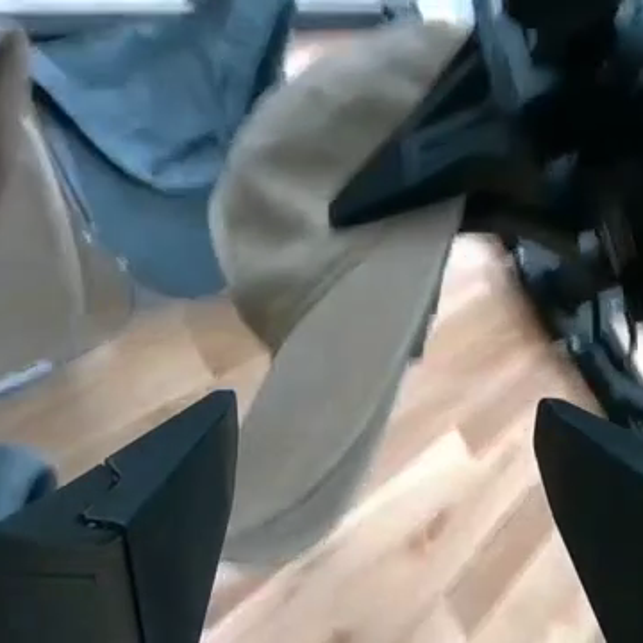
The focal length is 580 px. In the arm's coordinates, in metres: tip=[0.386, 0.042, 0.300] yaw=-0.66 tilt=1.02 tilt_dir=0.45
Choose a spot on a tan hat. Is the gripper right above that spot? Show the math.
Tan hat: pixel (334, 286)
Spot straight below the gripper: (61, 578)
Offset right in the image ~ 0.019 m
Offset up in the image ~ 0.070 m
Image right, in the arm's axes = (cos(yaw), sin(yaw)) = (cos(-0.66), sin(-0.66)) = (0.790, -0.613)
Image up, in the arm's axes = (-sin(yaw), cos(yaw)) = (0.613, 0.790)
Move = offset right * image right + offset up * image up = 0.019 * (0.790, -0.613) + 0.070 * (0.613, 0.790) = (0.058, 0.044) m
Target = tip + move = (0.386, 0.042) + (0.058, 0.044) = (0.444, 0.086) m
Length of the move = sqrt(0.058**2 + 0.044**2) = 0.073 m
Lined up (within 0.02 m)? 0.073 >= 0.02, so no
